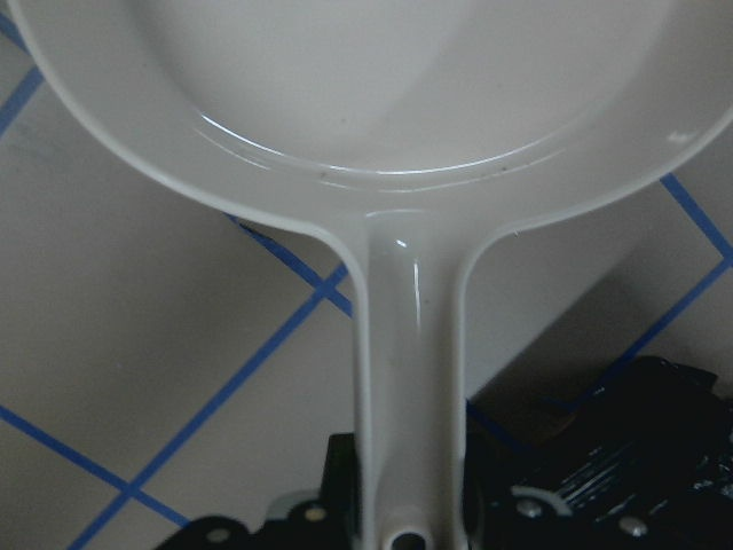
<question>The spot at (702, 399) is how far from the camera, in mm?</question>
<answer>Approx. 374 millimetres</answer>
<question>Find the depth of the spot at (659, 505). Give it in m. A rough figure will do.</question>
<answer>Approx. 0.36 metres</answer>
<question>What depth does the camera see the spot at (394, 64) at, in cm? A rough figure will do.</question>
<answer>Approx. 19 centimetres</answer>
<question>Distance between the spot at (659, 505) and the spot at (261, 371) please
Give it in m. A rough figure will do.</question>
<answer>Approx. 0.30 metres</answer>
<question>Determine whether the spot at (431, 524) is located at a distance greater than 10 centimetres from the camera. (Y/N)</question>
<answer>Y</answer>
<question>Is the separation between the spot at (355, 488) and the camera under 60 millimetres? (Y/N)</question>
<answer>N</answer>
